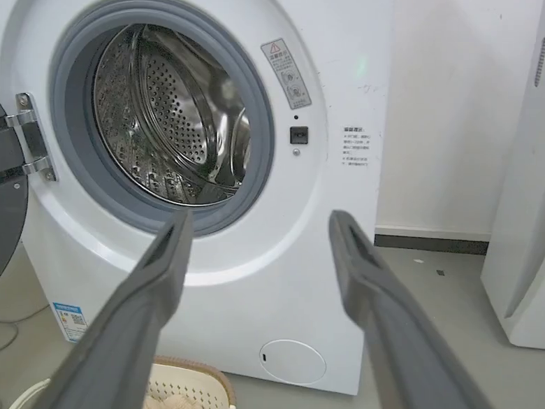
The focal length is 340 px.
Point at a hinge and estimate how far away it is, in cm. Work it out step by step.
Pixel: (37, 163)
Edge pixels: (15, 99), (38, 172)
Apparent size = √((38 - 15)² + (172 - 99)²) = 77 px
Physical size ≈ 11.4 cm
Distance = focal length · physical size / apparent size = 340 · 11.4 / 77 = 50.3 cm
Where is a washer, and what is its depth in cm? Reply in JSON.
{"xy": [170, 82], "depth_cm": 82.7}
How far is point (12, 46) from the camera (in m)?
0.467
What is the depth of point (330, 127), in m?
0.392
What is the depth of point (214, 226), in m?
0.518
